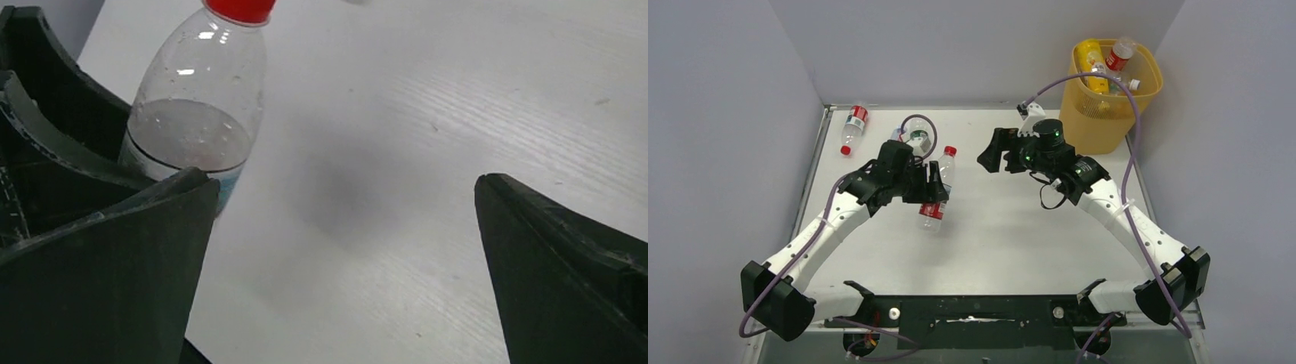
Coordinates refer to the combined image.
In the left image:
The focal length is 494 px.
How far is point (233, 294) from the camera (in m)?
0.484
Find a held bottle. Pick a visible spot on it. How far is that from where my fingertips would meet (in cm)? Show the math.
Where the fingertips would meet: at (343, 178), depth ≈ 14.9 cm
Held bottle: at (205, 90), depth ≈ 23.5 cm
Ahead = object depth − fingertip depth = 23.5 − 14.9 = 8.6 cm
Right of the fingertips ≈ -6.8 cm
Down from the fingertips ≈ -3.1 cm
Straight-line distance = √(ahead² + right² + down²) = √(8.6² + (-6.8)² + (-3.1)²) = 11.4 cm
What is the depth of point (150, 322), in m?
0.103
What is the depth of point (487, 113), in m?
0.403
